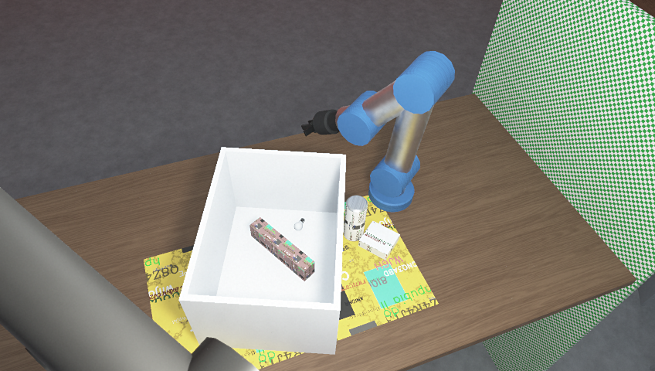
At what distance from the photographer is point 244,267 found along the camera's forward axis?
1.17 meters

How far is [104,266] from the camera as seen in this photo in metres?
1.17

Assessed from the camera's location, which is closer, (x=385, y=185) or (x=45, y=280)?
(x=45, y=280)

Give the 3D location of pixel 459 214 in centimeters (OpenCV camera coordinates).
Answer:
(36.3, 8.0, 130.3)

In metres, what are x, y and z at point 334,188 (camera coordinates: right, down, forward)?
(0.019, 0.007, 1.211)

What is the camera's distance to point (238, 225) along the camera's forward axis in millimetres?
1254

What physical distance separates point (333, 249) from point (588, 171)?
0.70 m

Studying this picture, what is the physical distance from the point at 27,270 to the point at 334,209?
933 mm

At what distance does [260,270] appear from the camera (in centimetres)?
116.9

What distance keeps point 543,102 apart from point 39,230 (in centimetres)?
130.0

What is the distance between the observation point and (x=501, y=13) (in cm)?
141.6

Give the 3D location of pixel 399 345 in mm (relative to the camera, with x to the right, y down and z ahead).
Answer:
(162, 359, 1060)

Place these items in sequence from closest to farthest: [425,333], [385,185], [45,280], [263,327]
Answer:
1. [45,280]
2. [263,327]
3. [425,333]
4. [385,185]

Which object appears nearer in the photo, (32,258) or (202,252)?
(32,258)

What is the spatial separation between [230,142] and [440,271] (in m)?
1.87

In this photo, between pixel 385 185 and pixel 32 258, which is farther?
pixel 385 185

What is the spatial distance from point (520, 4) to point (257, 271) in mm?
1033

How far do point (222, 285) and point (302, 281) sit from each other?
19.2 centimetres

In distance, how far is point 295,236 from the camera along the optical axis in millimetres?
1237

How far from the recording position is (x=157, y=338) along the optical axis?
1.277 feet

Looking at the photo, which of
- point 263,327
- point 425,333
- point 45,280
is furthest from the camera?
point 425,333

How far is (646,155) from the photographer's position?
1077mm

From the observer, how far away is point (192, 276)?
0.92 meters
